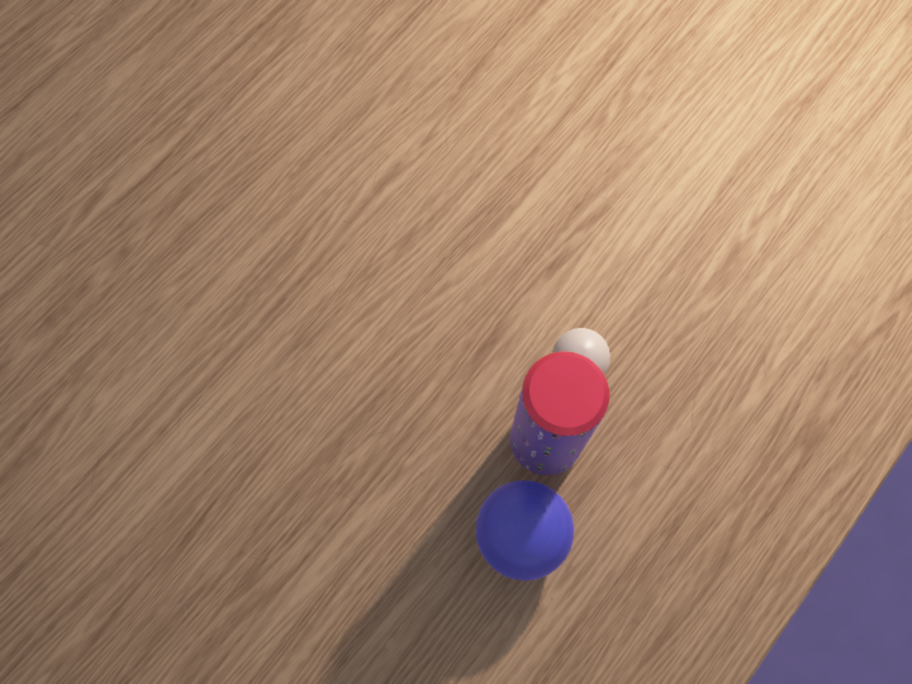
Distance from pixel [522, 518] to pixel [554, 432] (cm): 7.8cm
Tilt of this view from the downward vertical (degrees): 19 deg
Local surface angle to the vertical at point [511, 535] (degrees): 66 deg
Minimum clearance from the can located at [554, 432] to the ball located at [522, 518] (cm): 1.2cm
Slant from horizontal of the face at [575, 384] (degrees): 0 deg
